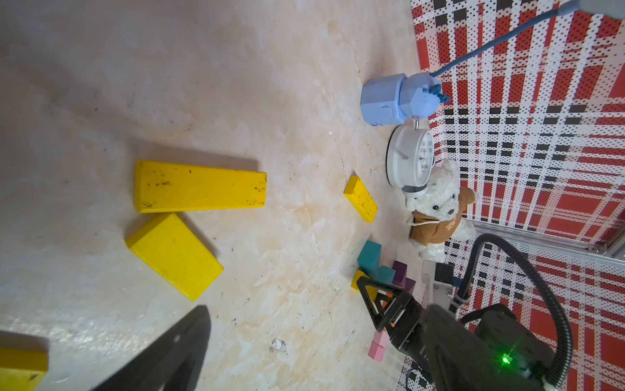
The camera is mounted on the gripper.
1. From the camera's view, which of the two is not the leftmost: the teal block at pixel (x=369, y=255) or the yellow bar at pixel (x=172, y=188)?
The teal block
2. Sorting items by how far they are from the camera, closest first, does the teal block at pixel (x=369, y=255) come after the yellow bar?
Yes
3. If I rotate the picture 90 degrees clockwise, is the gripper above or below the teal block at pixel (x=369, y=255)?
Above
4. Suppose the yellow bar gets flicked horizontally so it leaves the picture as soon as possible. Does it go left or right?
Left
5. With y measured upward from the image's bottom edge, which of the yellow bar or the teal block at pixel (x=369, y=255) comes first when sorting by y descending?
The yellow bar
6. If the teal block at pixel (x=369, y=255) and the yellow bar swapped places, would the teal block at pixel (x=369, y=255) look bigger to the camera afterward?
Yes
